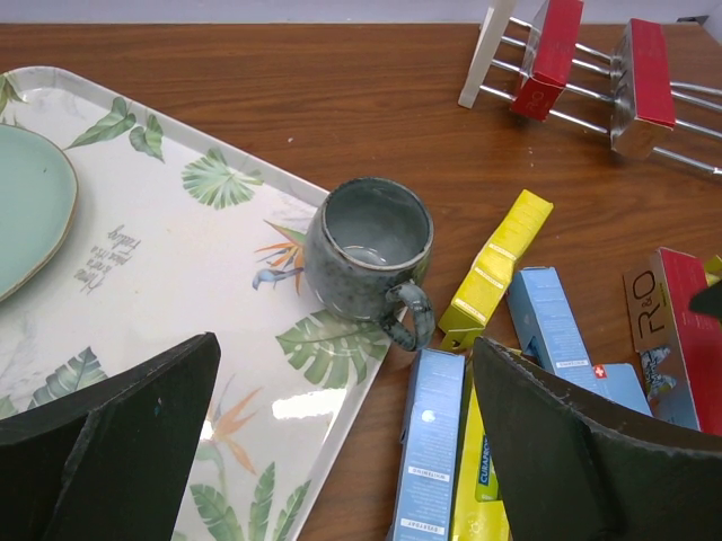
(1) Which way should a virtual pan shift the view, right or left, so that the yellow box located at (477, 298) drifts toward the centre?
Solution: Right
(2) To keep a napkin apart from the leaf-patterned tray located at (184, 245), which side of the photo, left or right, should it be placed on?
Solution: Right
